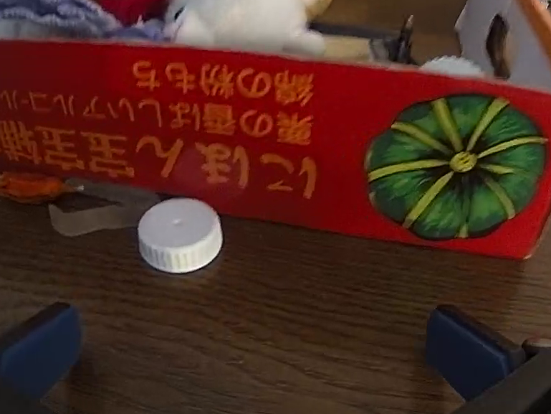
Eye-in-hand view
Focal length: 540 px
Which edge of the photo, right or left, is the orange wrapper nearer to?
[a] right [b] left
[b] left
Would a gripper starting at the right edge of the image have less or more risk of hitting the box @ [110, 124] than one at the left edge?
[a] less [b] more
[a] less
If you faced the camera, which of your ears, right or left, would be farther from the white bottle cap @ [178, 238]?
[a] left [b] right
[a] left
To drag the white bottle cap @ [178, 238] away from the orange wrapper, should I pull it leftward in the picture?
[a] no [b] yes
[a] no
